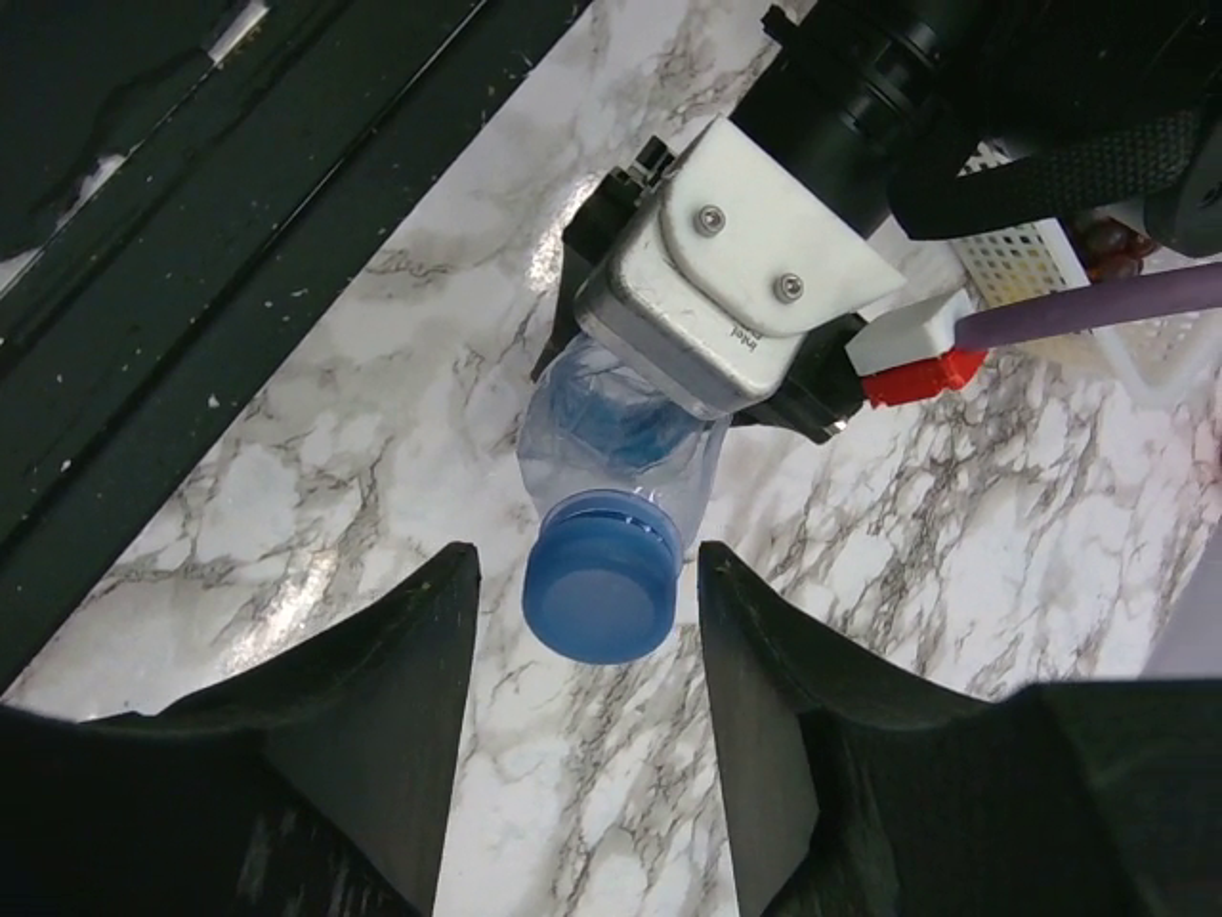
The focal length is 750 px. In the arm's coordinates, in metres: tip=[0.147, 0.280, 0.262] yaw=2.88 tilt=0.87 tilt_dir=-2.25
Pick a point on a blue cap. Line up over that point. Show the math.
Blue cap: pixel (604, 562)
Where the gripper would land: (585, 561)
Gap right in the image ≈ 0.002 m
Gap up in the image ≈ 0.001 m
Image right, in the arm's axes = (cos(yaw), sin(yaw)) = (cos(2.88), sin(2.88)) = (-0.966, 0.259)
Image up, in the arm's axes = (-sin(yaw), cos(yaw)) = (-0.259, -0.966)
Move = gap right · image right + gap up · image up = 0.002 · (-0.966, 0.259) + 0.001 · (-0.259, -0.966) = (-0.002, 0.000) m
New position = tip + move = (0.147, 0.280) + (-0.002, 0.000) = (0.145, 0.280) m
Length of the move = √((-0.002)² + 0.000²) = 0.002 m
Lined up before moving (within 0.02 m)? 0.002 < 0.02, so yes
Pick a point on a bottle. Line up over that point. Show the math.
Bottle: pixel (617, 463)
Where the gripper would land: (585, 561)
Gap right in the image ≈ 0.022 m
Gap up in the image ≈ 0.016 m
Image right, in the arm's axes = (cos(yaw), sin(yaw)) = (cos(2.88), sin(2.88)) = (-0.966, 0.259)
Image up, in the arm's axes = (-sin(yaw), cos(yaw)) = (-0.259, -0.966)
Move = gap right · image right + gap up · image up = 0.022 · (-0.966, 0.259) + 0.016 · (-0.259, -0.966) = (-0.025, -0.010) m
New position = tip + move = (0.147, 0.280) + (-0.025, -0.010) = (0.122, 0.270) m
Length of the move = √((-0.025)² + (-0.010)²) = 0.027 m
Lined up before moving (within 0.02 m)? 0.027 ≥ 0.02, so no
